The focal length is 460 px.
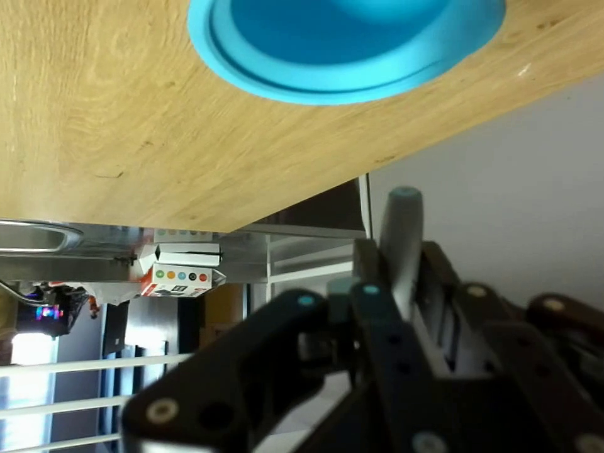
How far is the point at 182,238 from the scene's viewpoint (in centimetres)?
119.6

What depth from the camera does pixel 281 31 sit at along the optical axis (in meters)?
0.184

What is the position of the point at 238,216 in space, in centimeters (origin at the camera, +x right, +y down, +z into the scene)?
(-10.3, -1.6, 74.8)

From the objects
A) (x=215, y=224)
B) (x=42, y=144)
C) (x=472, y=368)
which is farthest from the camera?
(x=215, y=224)

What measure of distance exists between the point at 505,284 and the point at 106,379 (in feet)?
13.043

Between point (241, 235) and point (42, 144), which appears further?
point (241, 235)

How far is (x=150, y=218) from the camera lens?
0.729 meters

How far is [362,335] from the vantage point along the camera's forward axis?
0.328ft

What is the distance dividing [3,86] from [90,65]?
73 millimetres

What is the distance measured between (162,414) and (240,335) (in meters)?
0.027

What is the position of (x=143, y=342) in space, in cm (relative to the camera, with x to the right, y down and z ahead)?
(-106.6, 78.3, 312.0)

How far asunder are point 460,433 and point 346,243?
3.660ft

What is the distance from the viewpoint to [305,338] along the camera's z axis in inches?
4.49

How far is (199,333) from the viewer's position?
2.441 m

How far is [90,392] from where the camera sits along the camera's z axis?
4.045 m

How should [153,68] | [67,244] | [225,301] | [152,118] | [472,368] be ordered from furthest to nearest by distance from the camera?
[225,301], [67,244], [152,118], [153,68], [472,368]

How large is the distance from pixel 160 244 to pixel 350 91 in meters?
1.039

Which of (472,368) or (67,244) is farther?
(67,244)

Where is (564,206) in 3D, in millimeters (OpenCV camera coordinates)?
(408, -32, 714)

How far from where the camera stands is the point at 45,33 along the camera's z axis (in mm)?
266

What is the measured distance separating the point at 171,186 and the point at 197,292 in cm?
76.0

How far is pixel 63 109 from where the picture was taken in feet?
1.173

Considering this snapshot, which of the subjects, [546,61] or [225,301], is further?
[225,301]
